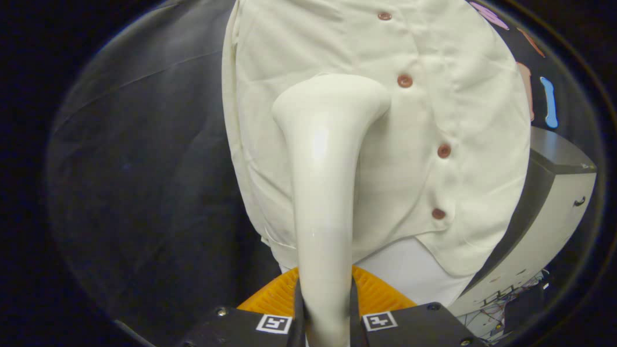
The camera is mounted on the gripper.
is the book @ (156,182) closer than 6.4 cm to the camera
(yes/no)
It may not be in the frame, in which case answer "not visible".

not visible

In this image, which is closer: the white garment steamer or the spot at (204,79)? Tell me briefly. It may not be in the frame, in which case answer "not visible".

Pretty sure it's the white garment steamer.

